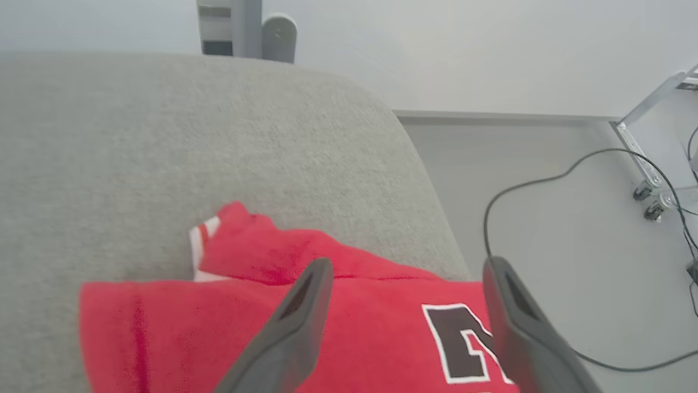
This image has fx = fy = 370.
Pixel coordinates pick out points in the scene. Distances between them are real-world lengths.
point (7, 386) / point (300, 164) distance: 0.186 m
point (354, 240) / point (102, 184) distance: 0.148 m
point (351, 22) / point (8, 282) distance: 0.501 m
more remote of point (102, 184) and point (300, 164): point (300, 164)
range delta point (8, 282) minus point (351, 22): -0.370 m
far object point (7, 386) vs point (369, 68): point (369, 68)
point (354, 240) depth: 0.247 m
